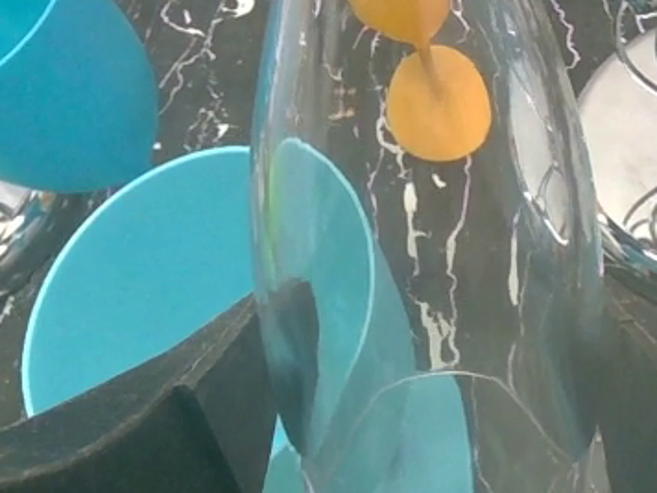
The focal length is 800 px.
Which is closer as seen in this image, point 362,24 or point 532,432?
point 362,24

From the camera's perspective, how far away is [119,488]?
0.081 m

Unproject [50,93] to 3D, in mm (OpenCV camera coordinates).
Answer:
(-86, -49, 264)

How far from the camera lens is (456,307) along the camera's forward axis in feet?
0.346

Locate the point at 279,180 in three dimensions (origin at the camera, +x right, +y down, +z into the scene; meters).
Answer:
(-0.006, -0.009, 0.107)

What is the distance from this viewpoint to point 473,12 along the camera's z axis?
9.0 cm

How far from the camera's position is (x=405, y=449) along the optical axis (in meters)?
0.118

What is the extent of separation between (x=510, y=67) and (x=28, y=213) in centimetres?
37.4

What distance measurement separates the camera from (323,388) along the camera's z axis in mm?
117

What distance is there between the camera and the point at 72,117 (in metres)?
0.276

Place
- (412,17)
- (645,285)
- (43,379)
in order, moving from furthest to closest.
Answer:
(645,285) → (43,379) → (412,17)

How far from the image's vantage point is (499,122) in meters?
0.095

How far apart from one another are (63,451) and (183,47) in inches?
16.27

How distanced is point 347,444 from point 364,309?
0.024 m

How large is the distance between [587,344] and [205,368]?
0.054m

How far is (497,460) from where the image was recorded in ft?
0.388

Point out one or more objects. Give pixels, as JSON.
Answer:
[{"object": "clear wine glass", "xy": [430, 215]}]

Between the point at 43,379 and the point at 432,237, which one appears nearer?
the point at 432,237
